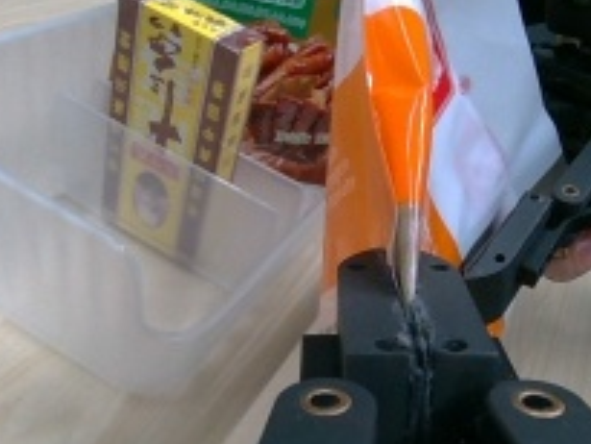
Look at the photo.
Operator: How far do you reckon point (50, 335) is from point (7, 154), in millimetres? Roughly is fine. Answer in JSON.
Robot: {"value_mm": 97}
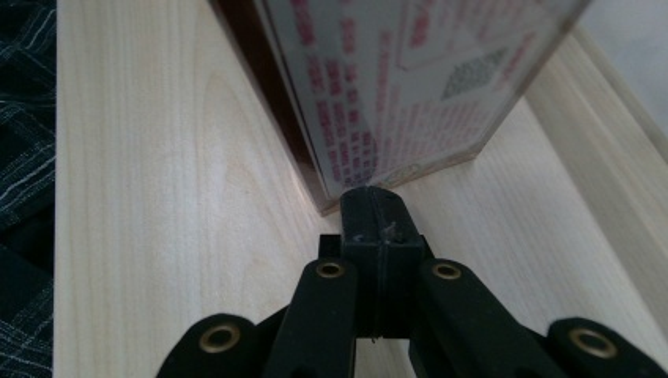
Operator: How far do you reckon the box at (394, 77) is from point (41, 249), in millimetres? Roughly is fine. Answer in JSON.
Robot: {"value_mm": 189}
